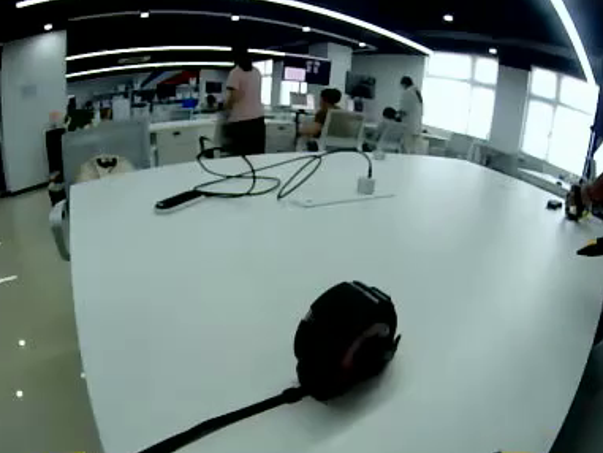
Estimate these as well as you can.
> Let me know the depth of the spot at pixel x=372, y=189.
84.3cm, roughly.
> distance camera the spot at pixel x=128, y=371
Its depth is about 25.7cm.
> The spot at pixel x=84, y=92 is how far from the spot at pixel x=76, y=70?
I get 54.1cm.
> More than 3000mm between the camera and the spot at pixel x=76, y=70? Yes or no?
yes
